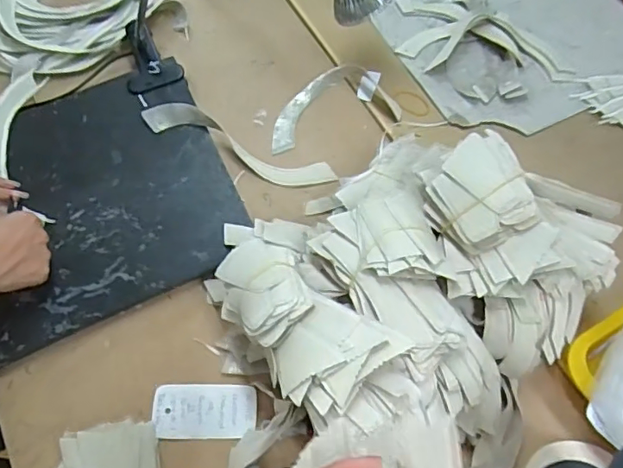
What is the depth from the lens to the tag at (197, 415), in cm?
55.3
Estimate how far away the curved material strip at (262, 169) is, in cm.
66.7
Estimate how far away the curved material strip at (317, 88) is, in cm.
71.0
